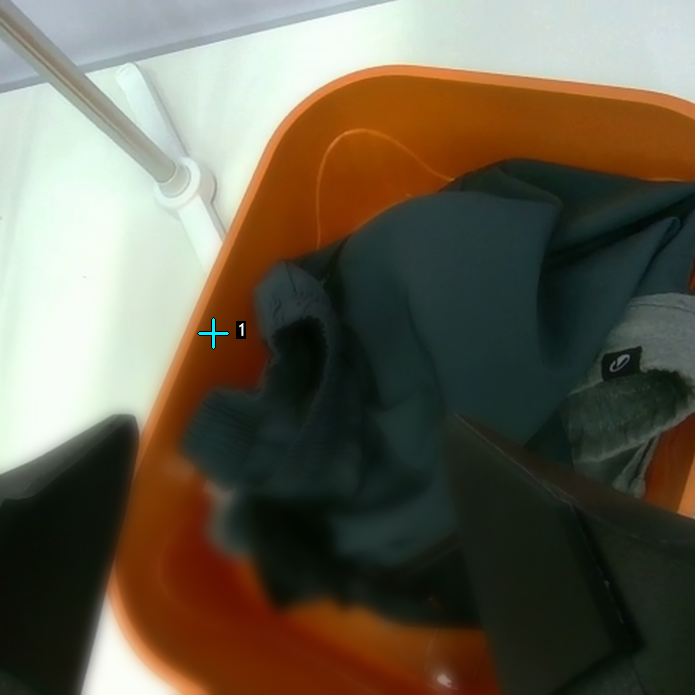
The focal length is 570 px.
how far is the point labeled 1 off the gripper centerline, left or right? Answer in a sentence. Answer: In the left-right direction, the point labeled 1 is displaced from the claw by 4.8 centimetres left.
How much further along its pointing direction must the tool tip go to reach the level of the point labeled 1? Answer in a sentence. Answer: The forward offset of the point labeled 1 from the gripper's fingertips along the gripper's axis is 16.3 centimetres.
